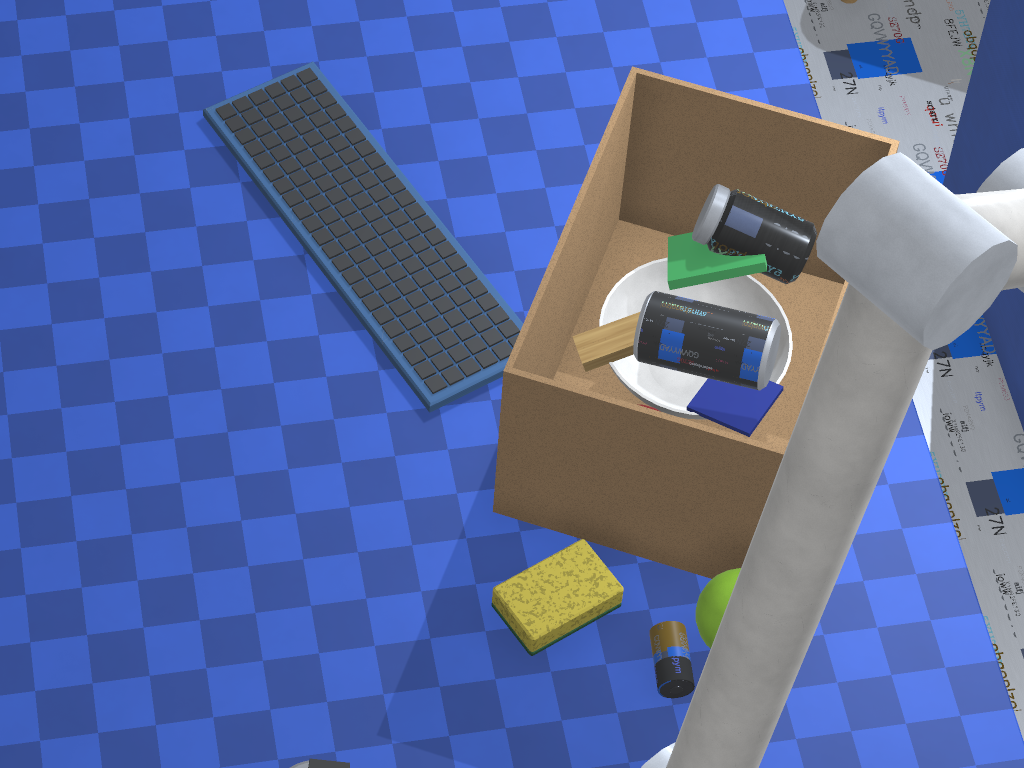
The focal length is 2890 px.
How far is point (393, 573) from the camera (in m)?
2.633
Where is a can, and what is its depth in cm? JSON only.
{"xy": [707, 340], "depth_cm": 258.2}
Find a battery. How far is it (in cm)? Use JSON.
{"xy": [671, 659], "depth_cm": 255.5}
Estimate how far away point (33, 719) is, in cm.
252.6
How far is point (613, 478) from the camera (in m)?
2.572
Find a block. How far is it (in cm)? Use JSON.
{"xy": [607, 342], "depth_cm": 266.3}
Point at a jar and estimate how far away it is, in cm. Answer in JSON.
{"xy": [755, 232], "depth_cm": 269.7}
